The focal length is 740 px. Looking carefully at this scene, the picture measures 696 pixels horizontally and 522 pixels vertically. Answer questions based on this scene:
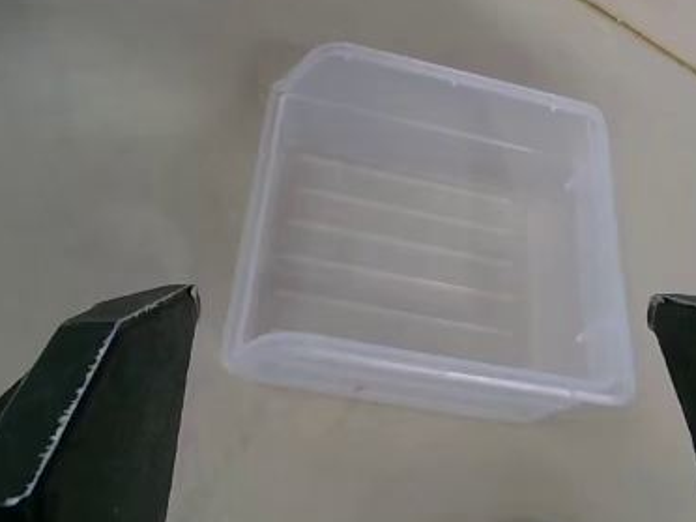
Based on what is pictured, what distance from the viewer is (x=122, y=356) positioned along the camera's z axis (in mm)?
75

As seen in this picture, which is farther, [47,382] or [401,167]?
[401,167]

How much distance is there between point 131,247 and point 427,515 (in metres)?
0.122

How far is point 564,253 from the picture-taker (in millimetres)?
276

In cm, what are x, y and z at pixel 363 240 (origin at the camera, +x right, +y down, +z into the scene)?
(0.6, -0.7, 25.7)

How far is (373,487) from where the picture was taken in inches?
8.61

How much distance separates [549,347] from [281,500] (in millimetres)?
106

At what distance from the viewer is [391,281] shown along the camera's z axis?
253 millimetres

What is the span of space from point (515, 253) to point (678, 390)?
0.176m

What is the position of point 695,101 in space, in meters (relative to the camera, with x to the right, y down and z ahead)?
(0.163, -0.075, 0.338)

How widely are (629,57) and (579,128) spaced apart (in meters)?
0.074

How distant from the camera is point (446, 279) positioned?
259 millimetres

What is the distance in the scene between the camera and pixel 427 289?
0.837 ft

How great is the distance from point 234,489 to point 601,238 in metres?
0.158

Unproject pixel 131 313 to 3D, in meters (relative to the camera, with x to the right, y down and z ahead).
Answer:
(-0.023, 0.006, 0.082)

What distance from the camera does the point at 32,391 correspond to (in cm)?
6.8

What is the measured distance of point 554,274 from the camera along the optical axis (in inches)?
10.64

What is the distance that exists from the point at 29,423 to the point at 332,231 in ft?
0.637

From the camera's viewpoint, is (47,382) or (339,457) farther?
(339,457)

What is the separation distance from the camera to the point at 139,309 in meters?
0.084
